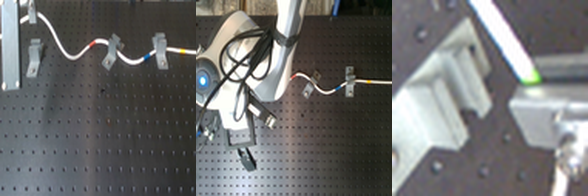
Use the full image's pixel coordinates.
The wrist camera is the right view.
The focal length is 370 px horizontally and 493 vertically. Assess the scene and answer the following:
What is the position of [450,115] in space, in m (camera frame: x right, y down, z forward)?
(-0.018, 0.006, 0.174)

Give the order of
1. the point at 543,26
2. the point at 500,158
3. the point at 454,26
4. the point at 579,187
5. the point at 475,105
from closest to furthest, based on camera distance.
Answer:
the point at 475,105 → the point at 454,26 → the point at 500,158 → the point at 543,26 → the point at 579,187

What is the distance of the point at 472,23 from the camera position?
219 millimetres

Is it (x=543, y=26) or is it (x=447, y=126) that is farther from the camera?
(x=543, y=26)

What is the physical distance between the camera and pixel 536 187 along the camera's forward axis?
258 millimetres

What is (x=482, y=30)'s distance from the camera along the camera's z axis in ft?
0.740

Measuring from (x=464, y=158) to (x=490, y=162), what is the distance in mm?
20

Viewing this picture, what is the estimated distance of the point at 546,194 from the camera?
0.265 m

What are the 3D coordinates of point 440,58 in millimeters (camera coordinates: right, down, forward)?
(-26, -16, 197)

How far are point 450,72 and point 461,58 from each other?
0.016 metres

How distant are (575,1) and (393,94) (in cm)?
17.0

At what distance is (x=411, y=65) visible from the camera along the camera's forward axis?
19.1 cm

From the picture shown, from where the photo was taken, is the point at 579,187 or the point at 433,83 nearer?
the point at 433,83

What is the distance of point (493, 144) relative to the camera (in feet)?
0.754

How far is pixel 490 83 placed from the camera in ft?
0.749

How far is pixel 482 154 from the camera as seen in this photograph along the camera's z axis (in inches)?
8.81

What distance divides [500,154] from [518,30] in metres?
0.063
